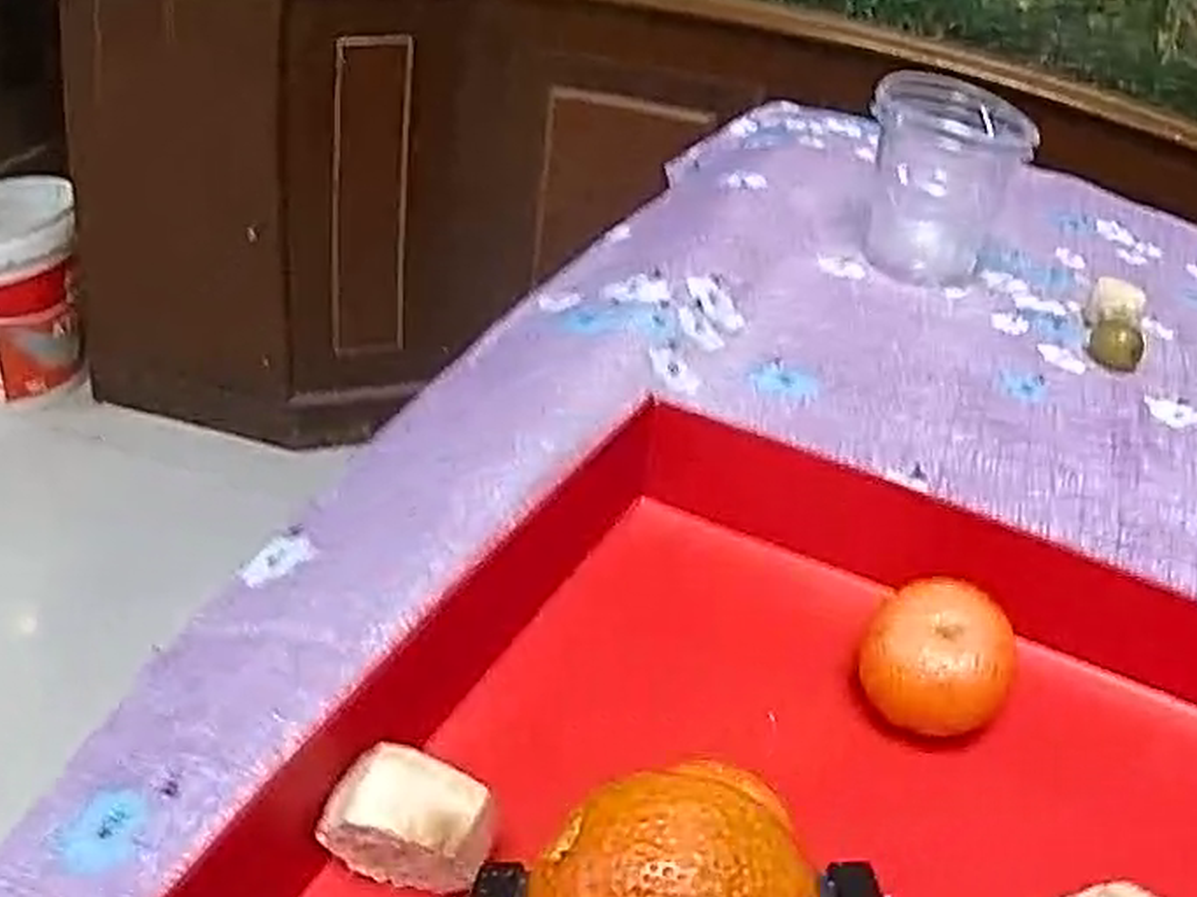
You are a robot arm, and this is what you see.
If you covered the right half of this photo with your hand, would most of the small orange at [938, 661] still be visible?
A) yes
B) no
B)
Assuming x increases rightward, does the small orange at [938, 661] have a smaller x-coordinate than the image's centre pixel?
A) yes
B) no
B)
